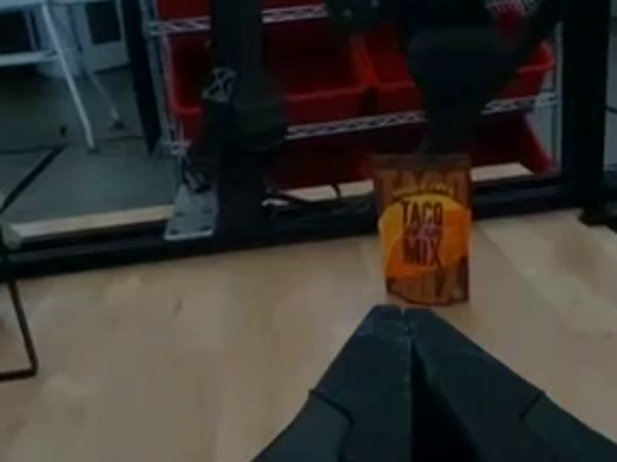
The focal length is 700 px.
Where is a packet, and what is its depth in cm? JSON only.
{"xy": [421, 229], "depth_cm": 55.2}
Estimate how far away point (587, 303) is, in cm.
55.7
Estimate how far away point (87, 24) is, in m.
4.184
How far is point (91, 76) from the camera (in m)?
4.257
